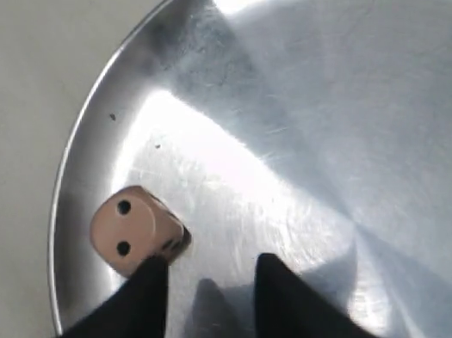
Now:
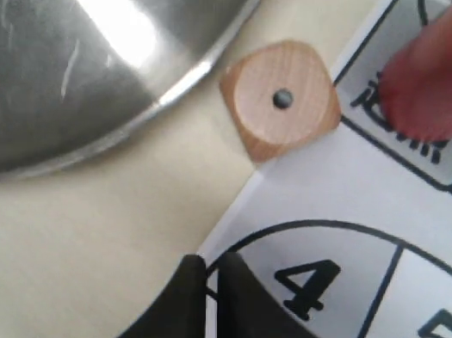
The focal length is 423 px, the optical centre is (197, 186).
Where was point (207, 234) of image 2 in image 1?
out of view
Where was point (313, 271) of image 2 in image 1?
out of view
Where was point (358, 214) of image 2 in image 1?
out of view
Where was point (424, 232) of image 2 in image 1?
out of view
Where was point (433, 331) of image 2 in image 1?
out of view
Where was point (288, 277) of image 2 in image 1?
out of view
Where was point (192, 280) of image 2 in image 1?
on the gripper
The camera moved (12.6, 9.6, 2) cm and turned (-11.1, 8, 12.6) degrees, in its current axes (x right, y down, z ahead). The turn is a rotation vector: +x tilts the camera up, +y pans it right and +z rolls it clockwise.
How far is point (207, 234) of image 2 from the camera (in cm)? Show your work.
Match in image 1: out of view, so can't triangulate
Depth: about 15.6 cm
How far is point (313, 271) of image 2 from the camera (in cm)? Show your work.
Match in image 1: out of view, so can't triangulate
Depth: about 15.2 cm
